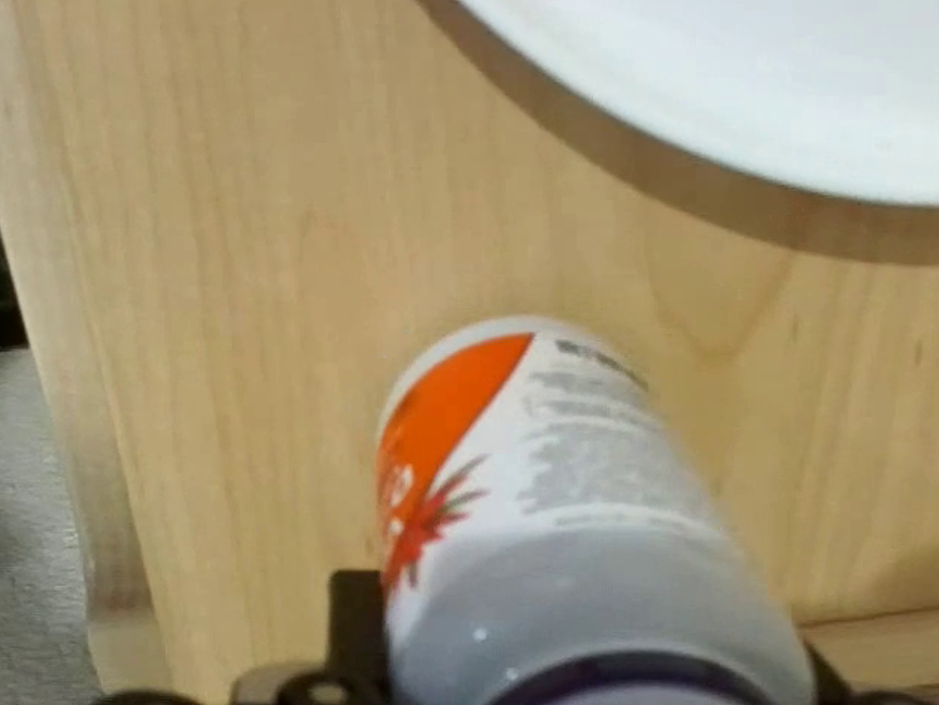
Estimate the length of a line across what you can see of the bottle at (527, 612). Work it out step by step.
Physical size ≈ 4.7 cm
Opposite edges: (385, 627), (766, 589)
Apparent size = sqrt((766 - 385)^2 + (627 - 589)^2) = 383 px
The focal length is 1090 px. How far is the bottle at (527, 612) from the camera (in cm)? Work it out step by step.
Distance = focal length * physical size / apparent size = 1090 * 4.7 / 383 = 13.4 cm
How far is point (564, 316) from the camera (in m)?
0.194
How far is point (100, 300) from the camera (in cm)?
18.6
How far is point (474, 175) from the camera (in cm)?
17.9
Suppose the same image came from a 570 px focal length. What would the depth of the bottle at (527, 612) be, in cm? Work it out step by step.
Distance = focal length * physical size / apparent size = 570 * 4.7 / 383 = 7.0 cm
